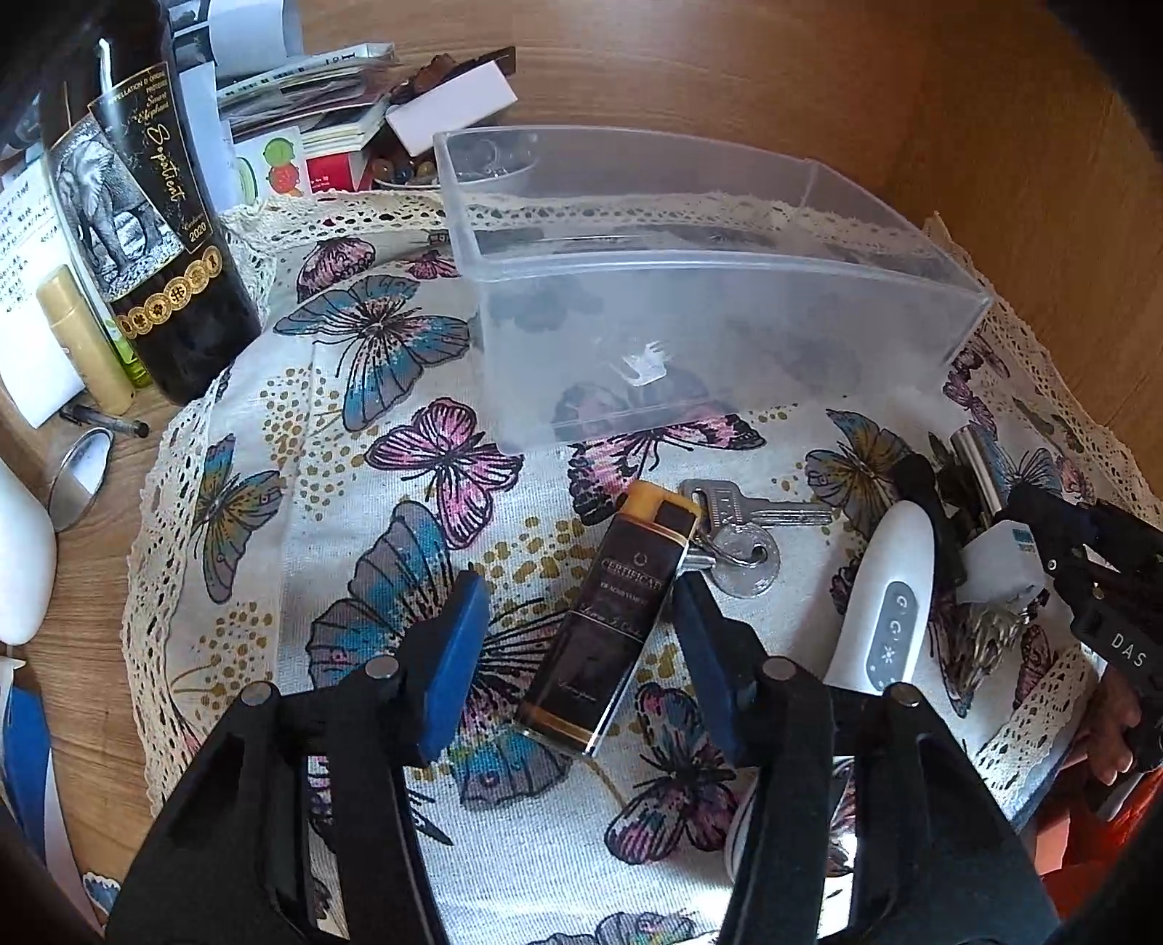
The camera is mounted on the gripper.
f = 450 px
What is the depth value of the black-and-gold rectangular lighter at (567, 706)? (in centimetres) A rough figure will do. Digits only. 10
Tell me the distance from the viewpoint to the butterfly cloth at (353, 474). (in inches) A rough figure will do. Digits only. 5
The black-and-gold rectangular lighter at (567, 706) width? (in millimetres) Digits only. 21
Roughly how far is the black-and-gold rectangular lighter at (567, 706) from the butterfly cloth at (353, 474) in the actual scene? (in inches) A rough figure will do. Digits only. 4
